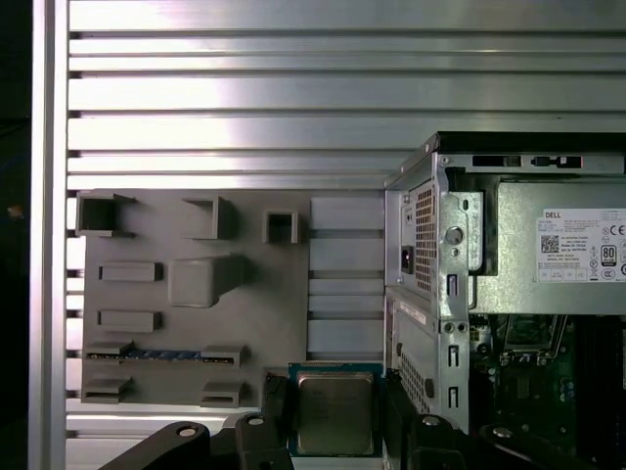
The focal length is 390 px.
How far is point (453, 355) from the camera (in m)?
0.206
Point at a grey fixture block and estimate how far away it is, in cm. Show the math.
Pixel: (201, 279)
Edges: (206, 258), (206, 307)
Apparent span = 307 - 258 = 49 px
True span ≈ 3.0 cm
Depth = focal length * true span / apparent span = 390 * 3.0 / 49 = 23.9 cm
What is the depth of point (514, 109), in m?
0.379
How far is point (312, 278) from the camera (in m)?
0.379
